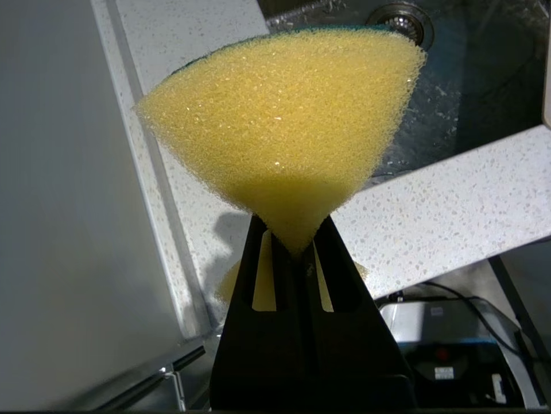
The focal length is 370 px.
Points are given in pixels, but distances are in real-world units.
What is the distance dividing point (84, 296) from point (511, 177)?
0.378 m

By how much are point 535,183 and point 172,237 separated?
34.3cm

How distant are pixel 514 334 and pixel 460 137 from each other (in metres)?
0.628

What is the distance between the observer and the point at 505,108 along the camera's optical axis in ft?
1.993

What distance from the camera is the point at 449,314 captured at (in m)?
0.956

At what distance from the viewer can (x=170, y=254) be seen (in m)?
0.312

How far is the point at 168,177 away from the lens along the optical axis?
14.48 inches

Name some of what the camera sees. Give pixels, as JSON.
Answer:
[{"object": "yellow sponge", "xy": [280, 126]}]

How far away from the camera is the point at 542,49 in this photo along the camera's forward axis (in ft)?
2.073

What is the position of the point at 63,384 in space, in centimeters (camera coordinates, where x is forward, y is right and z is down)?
(14.7, -8.7, 7.3)

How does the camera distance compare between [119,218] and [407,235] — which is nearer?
[119,218]

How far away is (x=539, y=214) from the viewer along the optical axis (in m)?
0.356

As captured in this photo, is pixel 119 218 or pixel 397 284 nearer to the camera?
pixel 119 218

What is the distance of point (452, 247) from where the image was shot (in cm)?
35.2

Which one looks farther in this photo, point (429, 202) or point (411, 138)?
point (411, 138)

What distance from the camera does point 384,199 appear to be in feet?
1.192

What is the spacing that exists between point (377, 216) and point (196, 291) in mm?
183

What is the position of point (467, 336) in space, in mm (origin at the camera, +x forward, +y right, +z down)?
(939, 479, 322)
